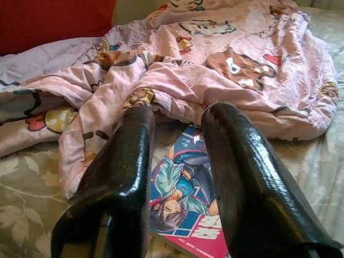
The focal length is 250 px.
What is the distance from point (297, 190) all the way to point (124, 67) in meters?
0.468

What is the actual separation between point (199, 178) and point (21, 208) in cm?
26.9

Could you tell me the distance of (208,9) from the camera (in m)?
1.064

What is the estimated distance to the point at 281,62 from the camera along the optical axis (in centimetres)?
69.7

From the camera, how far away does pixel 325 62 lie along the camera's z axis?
688mm

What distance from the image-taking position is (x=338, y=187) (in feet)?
1.292

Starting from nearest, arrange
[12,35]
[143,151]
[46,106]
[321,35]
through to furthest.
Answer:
1. [143,151]
2. [46,106]
3. [12,35]
4. [321,35]

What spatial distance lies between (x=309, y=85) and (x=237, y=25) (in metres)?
0.442

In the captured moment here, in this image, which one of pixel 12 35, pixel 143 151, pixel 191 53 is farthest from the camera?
pixel 191 53

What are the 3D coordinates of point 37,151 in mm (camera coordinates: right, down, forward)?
(-234, 40, 433)

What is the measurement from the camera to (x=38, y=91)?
1.414 ft

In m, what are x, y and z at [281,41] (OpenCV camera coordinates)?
(0.357, -0.288, 0.810)

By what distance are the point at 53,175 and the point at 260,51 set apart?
666 millimetres

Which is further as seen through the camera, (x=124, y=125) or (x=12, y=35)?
(x=12, y=35)

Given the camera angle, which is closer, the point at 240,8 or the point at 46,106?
the point at 46,106

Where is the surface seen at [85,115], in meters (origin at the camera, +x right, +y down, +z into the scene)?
(-0.150, -0.025, 0.428)

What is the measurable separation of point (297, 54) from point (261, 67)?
119 millimetres

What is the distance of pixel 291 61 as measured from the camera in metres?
0.684

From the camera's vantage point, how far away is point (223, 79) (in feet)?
1.597

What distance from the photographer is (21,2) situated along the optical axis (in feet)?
1.833

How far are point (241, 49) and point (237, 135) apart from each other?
0.770 metres

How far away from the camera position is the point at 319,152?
454mm

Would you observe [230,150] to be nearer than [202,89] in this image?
Yes
